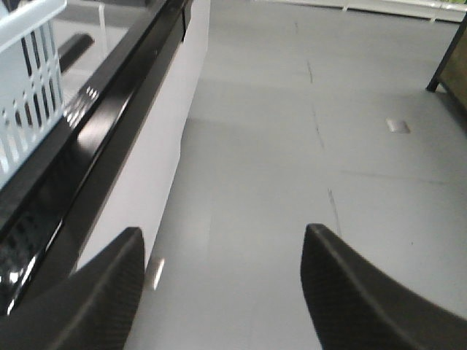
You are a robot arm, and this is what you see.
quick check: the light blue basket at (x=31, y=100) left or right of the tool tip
That's left.
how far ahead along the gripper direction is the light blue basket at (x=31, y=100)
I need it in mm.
246 mm or so.
